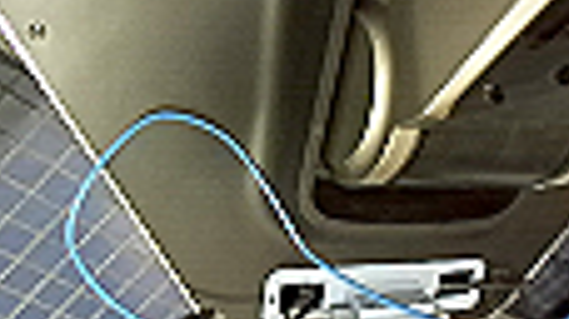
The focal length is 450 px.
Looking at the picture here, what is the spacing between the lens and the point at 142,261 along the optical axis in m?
0.732

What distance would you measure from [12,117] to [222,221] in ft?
1.329

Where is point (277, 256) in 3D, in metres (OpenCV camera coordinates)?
(-0.006, 0.081, 0.375)

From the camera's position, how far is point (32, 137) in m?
0.600

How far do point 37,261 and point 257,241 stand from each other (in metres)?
0.475

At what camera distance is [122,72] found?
0.278 m

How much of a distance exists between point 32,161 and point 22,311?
0.862ft

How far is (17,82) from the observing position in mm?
568

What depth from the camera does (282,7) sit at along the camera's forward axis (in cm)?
30.8

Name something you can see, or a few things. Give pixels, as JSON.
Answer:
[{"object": "blue cable", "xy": [172, 117]}]

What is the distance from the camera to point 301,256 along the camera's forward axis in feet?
1.263

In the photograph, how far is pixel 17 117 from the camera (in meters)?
0.588

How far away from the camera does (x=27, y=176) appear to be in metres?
0.615

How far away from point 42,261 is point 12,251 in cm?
4.4

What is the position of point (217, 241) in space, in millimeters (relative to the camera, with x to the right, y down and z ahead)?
(-53, 65, 352)
